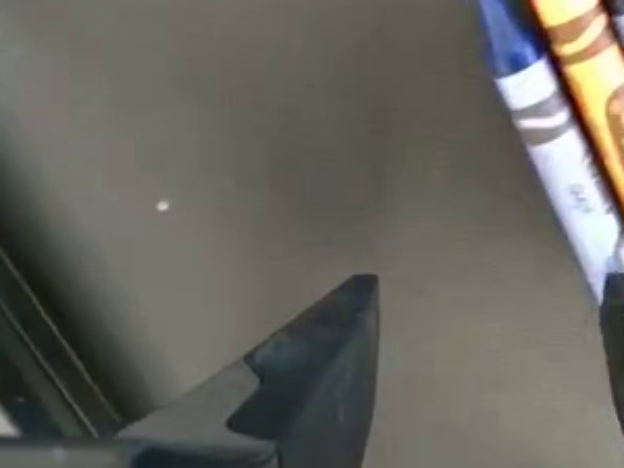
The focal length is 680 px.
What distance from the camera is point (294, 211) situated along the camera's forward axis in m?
0.13

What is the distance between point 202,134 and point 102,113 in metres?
0.02

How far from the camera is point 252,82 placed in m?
0.12

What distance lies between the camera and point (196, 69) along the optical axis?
0.12 m

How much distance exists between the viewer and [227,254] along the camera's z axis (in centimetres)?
13.4

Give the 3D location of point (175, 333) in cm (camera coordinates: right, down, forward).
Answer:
(-2.7, 2.0, 14.6)

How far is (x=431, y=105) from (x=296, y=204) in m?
0.03

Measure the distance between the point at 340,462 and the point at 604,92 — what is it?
6.4cm

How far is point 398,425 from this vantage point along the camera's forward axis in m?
0.14

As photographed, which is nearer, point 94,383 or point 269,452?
point 269,452

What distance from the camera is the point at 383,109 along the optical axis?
11.3 centimetres

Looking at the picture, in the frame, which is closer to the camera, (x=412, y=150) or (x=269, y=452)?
(x=269, y=452)

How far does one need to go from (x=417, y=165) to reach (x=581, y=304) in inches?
1.62

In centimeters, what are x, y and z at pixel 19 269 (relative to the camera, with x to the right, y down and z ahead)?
(-5.8, 0.7, 14.7)

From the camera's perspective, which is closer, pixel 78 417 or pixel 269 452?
pixel 269 452

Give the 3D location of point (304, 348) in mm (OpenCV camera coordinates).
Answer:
(-1, 13, 79)

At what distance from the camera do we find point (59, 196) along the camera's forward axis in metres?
0.14

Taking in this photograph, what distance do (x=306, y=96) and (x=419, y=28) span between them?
0.02 m

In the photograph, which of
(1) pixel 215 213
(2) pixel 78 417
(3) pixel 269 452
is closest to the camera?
(3) pixel 269 452

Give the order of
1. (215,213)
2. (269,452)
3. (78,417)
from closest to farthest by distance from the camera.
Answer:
1. (269,452)
2. (215,213)
3. (78,417)

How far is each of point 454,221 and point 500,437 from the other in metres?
0.05

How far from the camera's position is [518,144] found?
0.360 feet

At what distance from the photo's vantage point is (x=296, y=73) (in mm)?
114
